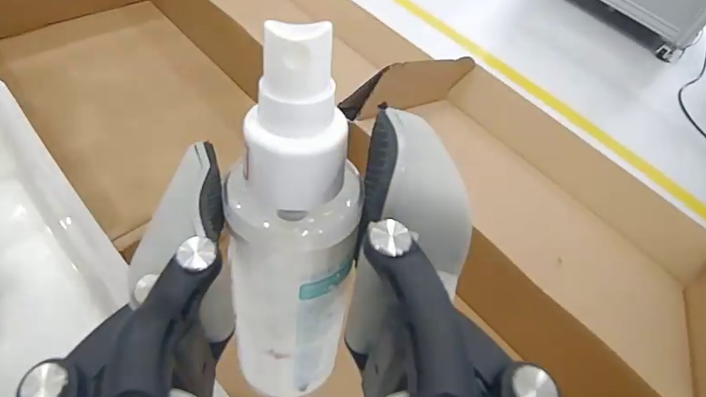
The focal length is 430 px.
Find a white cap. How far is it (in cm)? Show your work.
Pixel: (297, 127)
Opposite edges: (294, 210), (297, 24)
Apparent size = √((297 − 294)² + (210 − 24)²) = 186 px
True size ≈ 4.4 cm
Depth = focal length × true size / apparent size = 430 × 4.4 / 186 = 10.2 cm
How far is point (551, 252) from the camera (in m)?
0.332
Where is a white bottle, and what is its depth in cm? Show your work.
Pixel: (292, 199)
Opposite edges: (225, 210), (360, 210)
Apparent size = 360 − 225 = 135 px
True size ≈ 3.5 cm
Depth = focal length × true size / apparent size = 430 × 3.5 / 135 = 11.1 cm
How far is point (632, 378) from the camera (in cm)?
26.5
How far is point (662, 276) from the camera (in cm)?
39.0
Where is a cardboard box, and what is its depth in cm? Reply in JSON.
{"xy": [127, 59], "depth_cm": 45.3}
